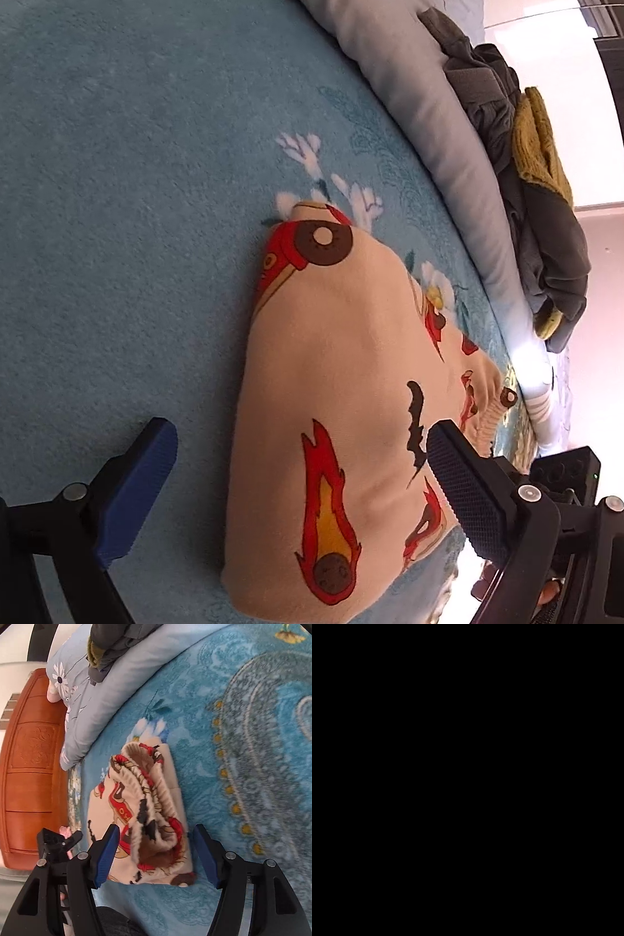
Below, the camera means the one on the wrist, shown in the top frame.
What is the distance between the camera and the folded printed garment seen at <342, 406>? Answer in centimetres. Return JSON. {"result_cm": 11.3}
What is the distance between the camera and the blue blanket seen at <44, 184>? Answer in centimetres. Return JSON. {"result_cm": 8.1}
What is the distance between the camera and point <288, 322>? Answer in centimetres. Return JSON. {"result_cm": 12.2}
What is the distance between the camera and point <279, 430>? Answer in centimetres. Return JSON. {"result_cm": 10.8}
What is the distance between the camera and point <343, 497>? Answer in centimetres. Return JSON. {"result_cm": 10.3}
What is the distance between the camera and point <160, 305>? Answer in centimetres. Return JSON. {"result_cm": 11.3}
